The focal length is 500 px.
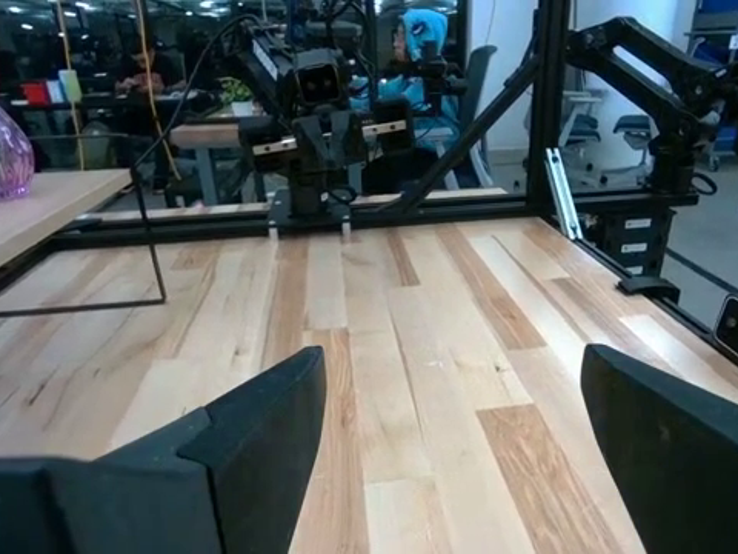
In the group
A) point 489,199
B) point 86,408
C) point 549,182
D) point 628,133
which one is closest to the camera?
point 86,408

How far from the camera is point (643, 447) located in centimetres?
7.8

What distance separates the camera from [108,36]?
4015 millimetres

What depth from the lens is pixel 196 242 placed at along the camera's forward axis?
76.0 cm

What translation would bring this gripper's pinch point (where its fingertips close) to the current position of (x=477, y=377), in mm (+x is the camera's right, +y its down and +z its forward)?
(71, 64, 303)

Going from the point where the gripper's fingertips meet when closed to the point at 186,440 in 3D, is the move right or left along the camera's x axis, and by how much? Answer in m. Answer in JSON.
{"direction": "left", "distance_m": 0.044}

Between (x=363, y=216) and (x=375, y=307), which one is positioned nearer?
(x=375, y=307)

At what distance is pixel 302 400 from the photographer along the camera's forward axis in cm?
9.0

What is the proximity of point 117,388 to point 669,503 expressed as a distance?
44.2 centimetres

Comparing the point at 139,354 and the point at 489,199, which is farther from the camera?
the point at 489,199

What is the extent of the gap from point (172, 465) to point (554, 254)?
2.120 ft

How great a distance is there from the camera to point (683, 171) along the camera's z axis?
0.79 m

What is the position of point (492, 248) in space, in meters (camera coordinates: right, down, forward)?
(0.171, -0.039, 0.675)

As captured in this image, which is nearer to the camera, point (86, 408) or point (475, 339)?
point (86, 408)

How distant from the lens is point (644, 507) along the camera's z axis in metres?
0.08

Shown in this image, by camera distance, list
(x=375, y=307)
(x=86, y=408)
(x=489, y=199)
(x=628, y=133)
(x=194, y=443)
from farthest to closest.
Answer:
(x=628, y=133), (x=489, y=199), (x=375, y=307), (x=86, y=408), (x=194, y=443)

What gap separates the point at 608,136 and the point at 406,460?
176.99 inches

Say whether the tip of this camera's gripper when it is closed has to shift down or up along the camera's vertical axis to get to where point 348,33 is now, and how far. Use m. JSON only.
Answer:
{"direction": "up", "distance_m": 0.307}

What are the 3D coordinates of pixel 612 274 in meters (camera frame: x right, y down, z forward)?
(0.294, -0.003, 0.574)

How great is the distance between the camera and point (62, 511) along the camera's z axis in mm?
40

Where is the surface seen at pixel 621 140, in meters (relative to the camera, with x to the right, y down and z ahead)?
(2.165, -1.165, 4.074)

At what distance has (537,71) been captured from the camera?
0.71m

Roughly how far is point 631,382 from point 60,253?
816mm

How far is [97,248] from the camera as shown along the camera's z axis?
0.75 m

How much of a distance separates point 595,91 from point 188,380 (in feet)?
14.83

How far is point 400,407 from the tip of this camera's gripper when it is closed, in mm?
286

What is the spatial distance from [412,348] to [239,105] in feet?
6.59
